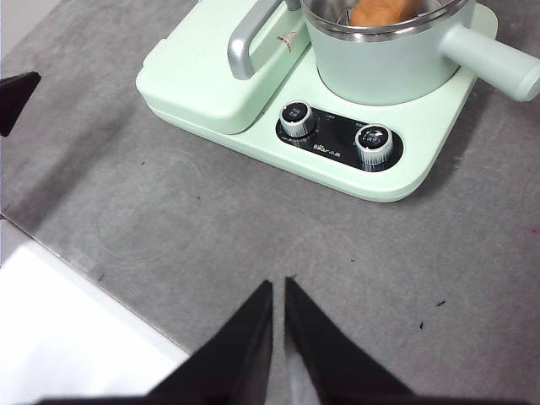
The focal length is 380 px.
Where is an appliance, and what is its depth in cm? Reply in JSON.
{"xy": [233, 78], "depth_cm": 41.3}
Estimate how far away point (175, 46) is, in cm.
46.7
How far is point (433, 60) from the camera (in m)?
0.34
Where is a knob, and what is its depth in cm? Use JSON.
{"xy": [297, 118], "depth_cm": 38.2}
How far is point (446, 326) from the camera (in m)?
0.32
